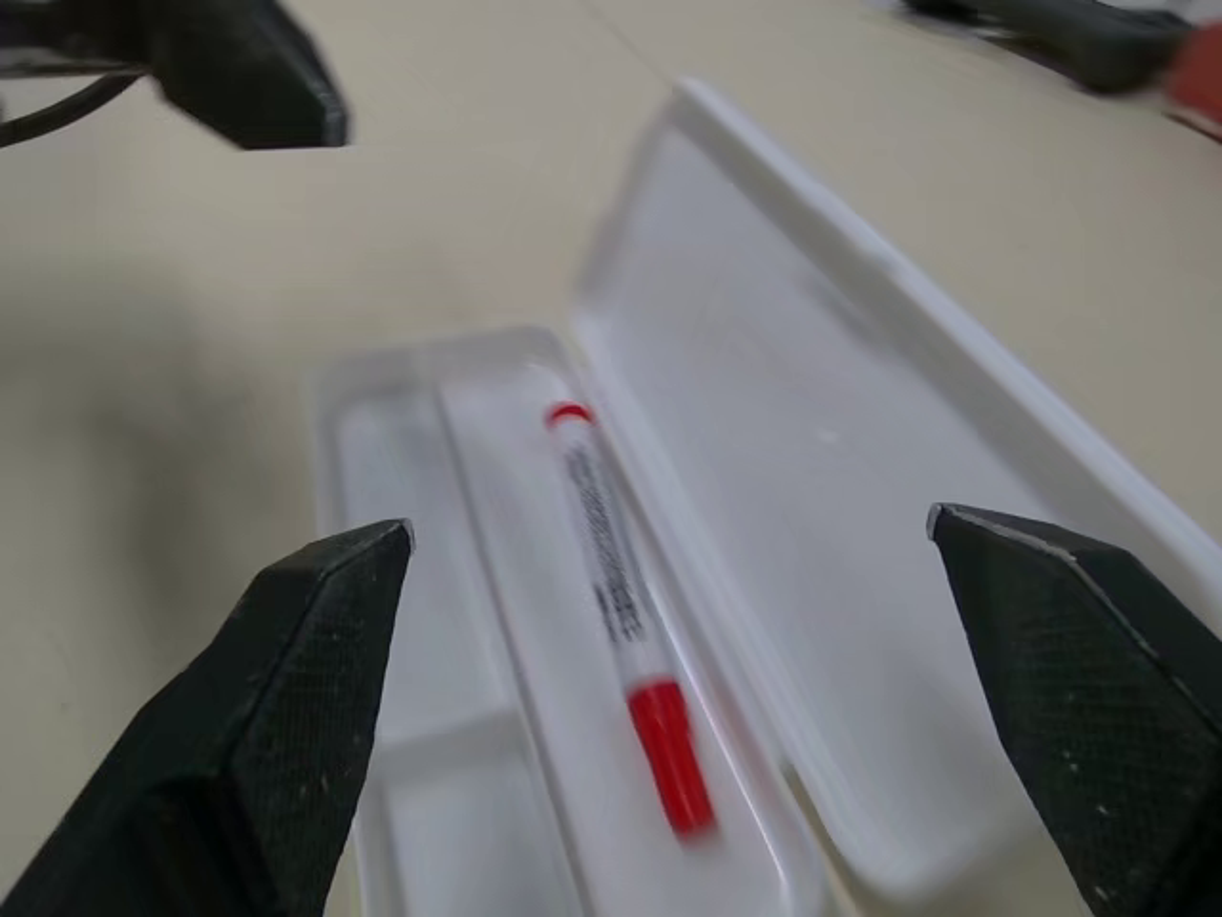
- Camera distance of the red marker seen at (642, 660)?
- The red marker seen at (642, 660) sits about 0.187 m away.
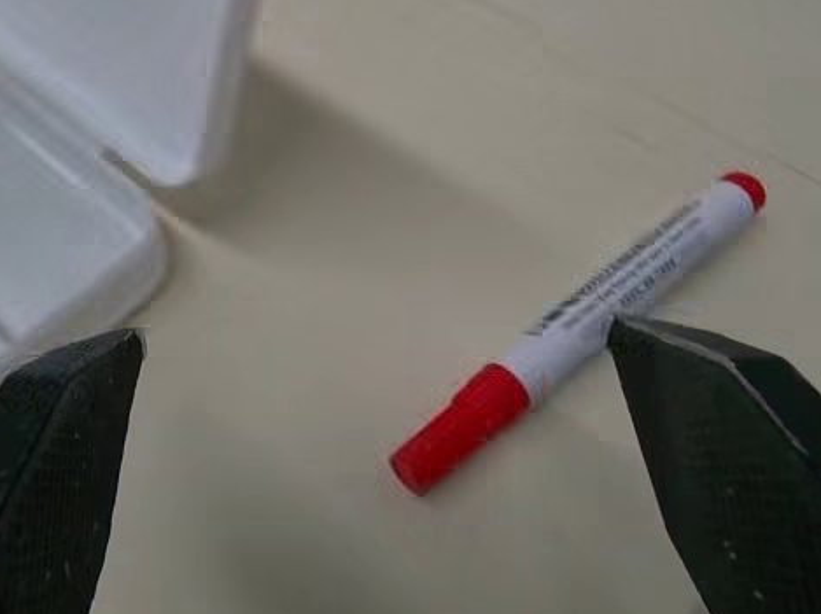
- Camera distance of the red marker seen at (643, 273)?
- The red marker seen at (643, 273) sits about 0.185 m away.
